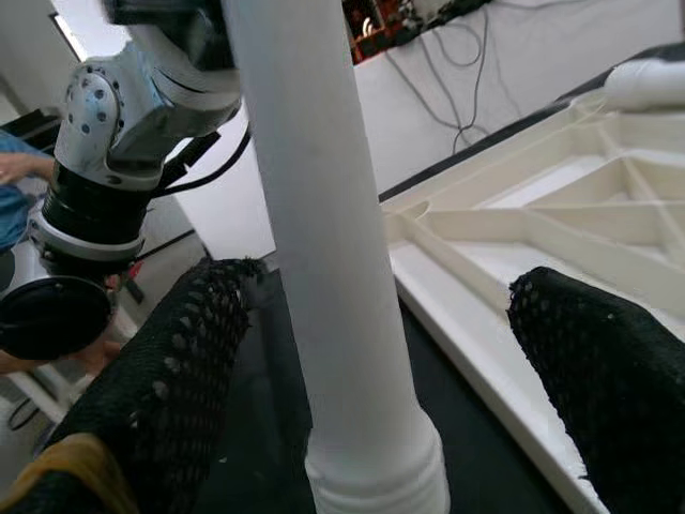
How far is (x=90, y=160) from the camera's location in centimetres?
24.6

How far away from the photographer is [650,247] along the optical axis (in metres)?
0.285

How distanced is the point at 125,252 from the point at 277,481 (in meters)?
0.179

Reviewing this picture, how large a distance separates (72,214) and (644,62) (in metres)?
0.530

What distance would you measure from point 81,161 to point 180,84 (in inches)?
3.37

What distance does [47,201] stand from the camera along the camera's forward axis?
271 millimetres

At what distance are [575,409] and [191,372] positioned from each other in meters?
0.065

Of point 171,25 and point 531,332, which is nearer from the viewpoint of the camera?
point 531,332

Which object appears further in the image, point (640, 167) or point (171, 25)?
point (640, 167)

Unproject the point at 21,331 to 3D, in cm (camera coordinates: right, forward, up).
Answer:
(-21.1, 28.2, -5.1)

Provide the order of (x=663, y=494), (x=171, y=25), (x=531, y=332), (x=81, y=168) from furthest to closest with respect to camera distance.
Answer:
(x=81, y=168) → (x=171, y=25) → (x=531, y=332) → (x=663, y=494)

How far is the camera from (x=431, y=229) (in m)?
0.423

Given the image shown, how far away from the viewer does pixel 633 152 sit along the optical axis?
16.64 inches

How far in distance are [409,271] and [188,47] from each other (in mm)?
252

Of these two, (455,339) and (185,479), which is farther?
(455,339)

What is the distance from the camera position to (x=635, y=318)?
7.0 centimetres

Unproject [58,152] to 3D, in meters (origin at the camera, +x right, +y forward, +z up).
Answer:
(-0.168, 0.253, 0.060)

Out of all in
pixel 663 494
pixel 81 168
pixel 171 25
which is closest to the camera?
pixel 663 494

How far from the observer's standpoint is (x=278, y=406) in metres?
0.320

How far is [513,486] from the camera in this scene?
193 millimetres

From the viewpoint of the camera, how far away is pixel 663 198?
32.3 cm

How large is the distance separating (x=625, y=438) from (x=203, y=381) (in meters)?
0.065

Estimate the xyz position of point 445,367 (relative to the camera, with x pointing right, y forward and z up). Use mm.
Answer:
(67, 276, -73)
